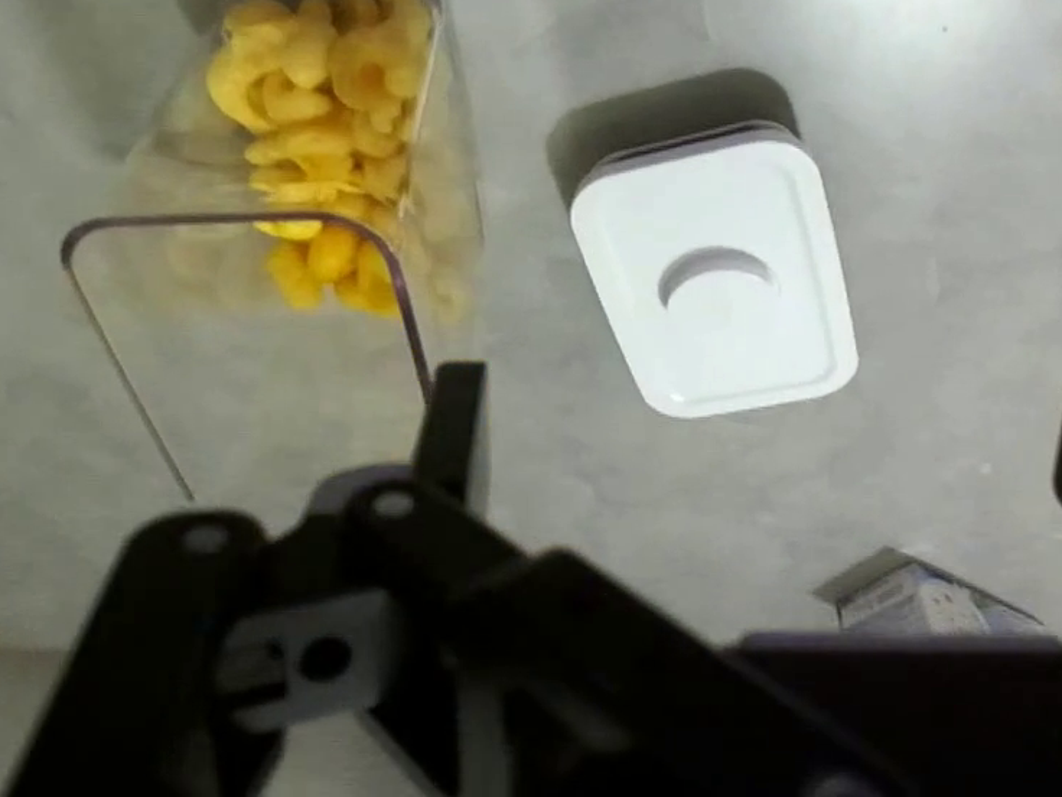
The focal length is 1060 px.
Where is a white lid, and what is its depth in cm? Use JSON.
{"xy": [703, 228], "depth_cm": 44.8}
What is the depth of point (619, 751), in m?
0.078
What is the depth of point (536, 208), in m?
0.486
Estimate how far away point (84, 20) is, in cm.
43.0
